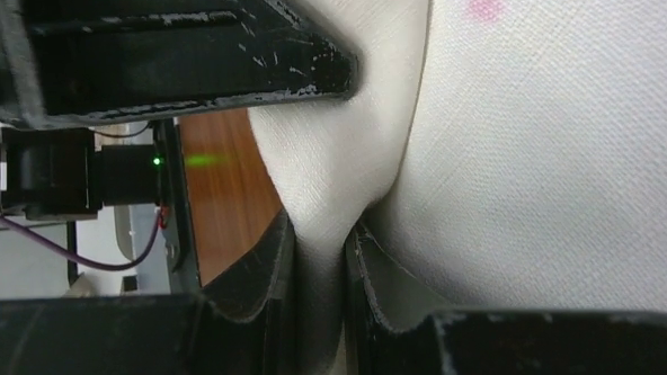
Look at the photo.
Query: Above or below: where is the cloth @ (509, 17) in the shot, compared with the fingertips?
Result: above
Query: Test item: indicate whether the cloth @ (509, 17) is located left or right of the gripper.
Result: right
